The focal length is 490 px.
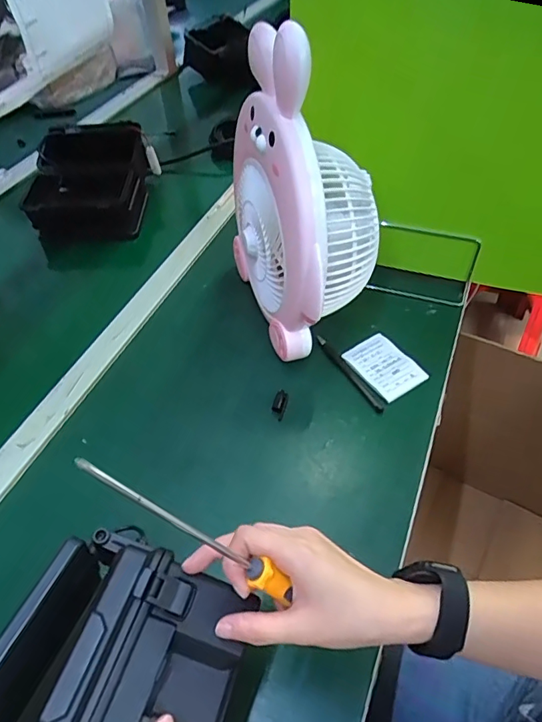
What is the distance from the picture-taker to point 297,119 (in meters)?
0.469

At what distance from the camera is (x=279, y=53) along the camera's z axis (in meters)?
0.443

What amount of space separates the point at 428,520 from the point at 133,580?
96.5cm

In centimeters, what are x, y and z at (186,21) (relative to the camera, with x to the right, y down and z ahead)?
(-28.0, -112.7, 164.0)

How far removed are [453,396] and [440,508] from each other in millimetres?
317

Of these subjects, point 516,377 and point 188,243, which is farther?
point 516,377

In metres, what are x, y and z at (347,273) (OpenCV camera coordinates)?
(0.085, -0.097, 0.550)

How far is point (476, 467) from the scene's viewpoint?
1155mm

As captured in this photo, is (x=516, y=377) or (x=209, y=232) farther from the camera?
(x=516, y=377)

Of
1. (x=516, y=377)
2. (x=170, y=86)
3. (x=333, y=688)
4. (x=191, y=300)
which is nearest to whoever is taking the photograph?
(x=333, y=688)

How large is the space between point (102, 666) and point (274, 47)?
20.25 inches

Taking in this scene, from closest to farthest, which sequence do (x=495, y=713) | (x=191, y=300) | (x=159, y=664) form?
(x=159, y=664) < (x=495, y=713) < (x=191, y=300)

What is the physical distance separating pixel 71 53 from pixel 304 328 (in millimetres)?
376

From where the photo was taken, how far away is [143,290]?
70.2 centimetres

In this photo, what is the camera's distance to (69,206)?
0.789 meters

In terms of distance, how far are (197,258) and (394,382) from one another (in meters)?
0.334

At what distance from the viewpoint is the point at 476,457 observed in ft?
3.715

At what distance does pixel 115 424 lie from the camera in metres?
0.575

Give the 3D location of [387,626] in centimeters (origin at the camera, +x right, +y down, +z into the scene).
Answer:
(7.8, 17.7, 33.0)

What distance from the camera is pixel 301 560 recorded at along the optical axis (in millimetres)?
335

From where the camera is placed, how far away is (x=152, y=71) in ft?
4.282

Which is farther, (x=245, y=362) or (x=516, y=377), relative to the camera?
(x=516, y=377)

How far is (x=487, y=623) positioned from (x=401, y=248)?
478 mm
